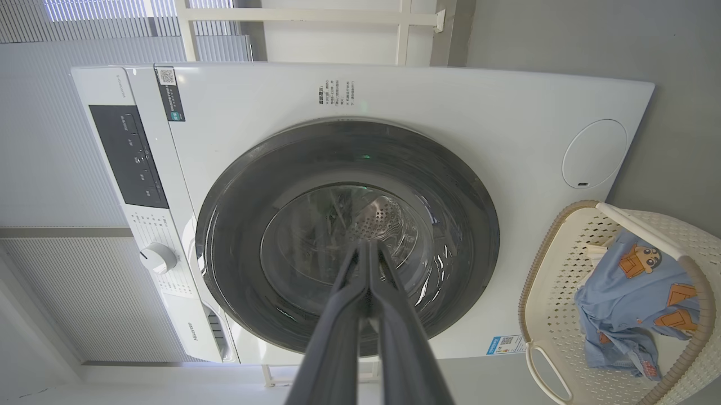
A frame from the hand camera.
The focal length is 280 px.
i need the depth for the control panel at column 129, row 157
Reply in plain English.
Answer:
38.5 cm or so.
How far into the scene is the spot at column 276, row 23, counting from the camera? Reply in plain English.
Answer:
The camera is 105.9 cm from the spot at column 276, row 23.
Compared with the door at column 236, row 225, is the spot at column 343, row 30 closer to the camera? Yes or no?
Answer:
no
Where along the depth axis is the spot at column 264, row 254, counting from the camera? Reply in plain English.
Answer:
It's about 45.8 cm away.
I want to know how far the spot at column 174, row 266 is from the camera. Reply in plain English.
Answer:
47.0 cm, roughly.
